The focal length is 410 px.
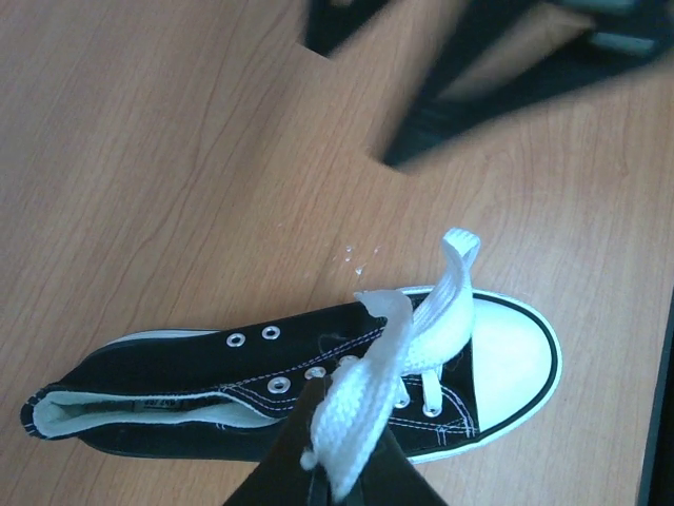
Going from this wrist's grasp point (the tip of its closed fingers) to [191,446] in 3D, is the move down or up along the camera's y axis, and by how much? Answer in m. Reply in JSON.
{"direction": "down", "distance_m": 0.051}

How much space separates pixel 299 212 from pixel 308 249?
0.079ft

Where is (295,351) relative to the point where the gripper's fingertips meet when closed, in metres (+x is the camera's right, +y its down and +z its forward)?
(-0.019, 0.012, 0.103)

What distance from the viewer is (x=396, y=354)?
0.086 meters

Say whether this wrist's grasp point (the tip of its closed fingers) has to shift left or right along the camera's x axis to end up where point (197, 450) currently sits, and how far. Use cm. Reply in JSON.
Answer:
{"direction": "left", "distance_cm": 6.2}

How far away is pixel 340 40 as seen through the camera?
6.16 inches

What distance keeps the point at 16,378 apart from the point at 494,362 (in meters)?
0.261

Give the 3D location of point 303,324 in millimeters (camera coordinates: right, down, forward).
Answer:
(-15, 35, 209)

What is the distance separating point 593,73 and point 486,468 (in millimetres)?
215

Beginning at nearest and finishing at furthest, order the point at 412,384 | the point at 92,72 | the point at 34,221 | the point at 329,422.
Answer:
the point at 329,422, the point at 412,384, the point at 34,221, the point at 92,72

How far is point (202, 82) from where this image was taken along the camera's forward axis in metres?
0.270

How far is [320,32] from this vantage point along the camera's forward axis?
15.2 cm

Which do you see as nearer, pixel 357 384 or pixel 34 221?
pixel 357 384

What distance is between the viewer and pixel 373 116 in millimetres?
274

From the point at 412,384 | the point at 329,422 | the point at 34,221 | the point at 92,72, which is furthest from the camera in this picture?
the point at 92,72

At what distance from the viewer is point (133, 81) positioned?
266mm

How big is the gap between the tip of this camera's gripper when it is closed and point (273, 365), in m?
0.105

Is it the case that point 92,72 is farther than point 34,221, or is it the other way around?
point 92,72

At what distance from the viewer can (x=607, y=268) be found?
10.45 inches

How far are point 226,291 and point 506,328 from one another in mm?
157

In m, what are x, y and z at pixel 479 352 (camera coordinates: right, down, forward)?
(0.076, 0.050, 0.211)

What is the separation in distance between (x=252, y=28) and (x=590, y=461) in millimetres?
348

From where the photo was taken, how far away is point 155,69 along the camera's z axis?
26.9 cm

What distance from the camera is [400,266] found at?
0.838 ft

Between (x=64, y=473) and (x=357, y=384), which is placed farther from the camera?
(x=64, y=473)

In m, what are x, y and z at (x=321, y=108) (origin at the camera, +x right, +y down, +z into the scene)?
(-0.007, -0.097, 0.272)

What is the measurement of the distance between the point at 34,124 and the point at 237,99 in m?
0.127
